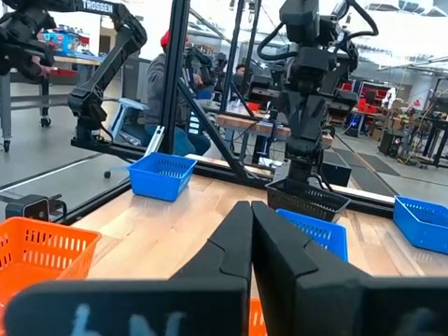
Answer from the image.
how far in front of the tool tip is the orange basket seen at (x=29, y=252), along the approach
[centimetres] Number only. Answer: 19.7
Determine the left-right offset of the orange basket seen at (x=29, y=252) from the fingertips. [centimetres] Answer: left: 24.0
